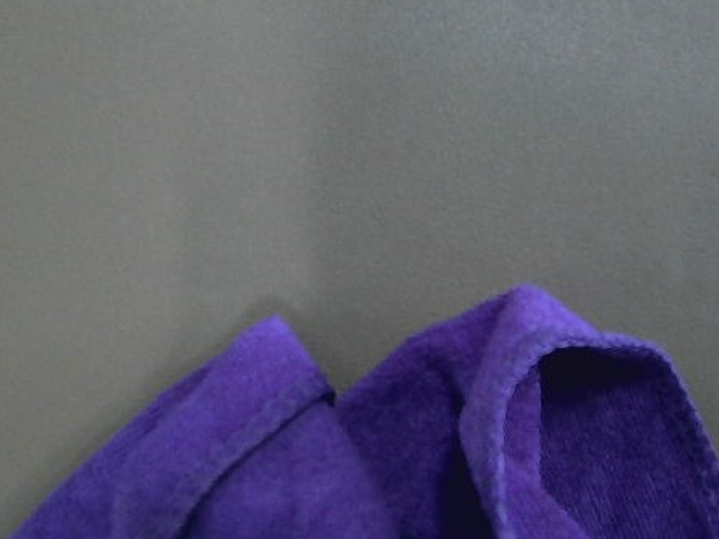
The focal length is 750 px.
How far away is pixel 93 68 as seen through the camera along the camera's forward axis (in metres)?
0.17

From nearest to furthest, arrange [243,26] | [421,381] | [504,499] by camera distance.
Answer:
[504,499]
[421,381]
[243,26]

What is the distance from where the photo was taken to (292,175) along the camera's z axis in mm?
169

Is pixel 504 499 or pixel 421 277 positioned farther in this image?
pixel 421 277

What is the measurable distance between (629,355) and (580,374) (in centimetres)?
1.1

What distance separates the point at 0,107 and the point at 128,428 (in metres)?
0.08

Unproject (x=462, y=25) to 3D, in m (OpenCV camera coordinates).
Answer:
(0.022, -0.053, 0.164)

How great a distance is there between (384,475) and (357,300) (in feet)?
0.13

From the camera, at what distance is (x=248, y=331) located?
0.537 ft

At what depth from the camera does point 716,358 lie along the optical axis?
0.510 ft

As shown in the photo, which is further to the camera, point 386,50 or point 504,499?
point 386,50

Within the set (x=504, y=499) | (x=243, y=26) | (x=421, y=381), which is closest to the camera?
(x=504, y=499)

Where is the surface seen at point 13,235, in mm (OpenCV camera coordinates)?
(-78, -7, 177)

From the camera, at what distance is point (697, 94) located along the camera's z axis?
157mm

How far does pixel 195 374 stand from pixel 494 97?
0.289 ft

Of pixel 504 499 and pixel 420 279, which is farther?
pixel 420 279

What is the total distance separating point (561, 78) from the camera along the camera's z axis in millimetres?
161

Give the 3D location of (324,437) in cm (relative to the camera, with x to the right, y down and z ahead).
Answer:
(-0.7, 3.2, 14.1)

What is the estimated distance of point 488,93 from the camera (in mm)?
163

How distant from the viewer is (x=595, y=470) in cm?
15.2

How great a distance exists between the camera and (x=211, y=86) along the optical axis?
17.1 centimetres

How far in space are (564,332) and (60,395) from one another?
0.371 ft

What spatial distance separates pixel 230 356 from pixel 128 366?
30 mm
